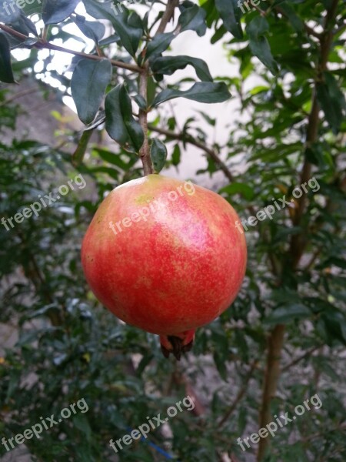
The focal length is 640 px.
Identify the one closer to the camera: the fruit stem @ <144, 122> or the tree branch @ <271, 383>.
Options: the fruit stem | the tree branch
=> the fruit stem
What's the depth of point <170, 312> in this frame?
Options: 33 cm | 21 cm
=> 33 cm
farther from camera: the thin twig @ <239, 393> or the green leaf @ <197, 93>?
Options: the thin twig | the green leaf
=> the thin twig
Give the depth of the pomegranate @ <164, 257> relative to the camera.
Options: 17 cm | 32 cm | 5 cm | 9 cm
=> 32 cm
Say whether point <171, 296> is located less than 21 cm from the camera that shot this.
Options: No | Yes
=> No
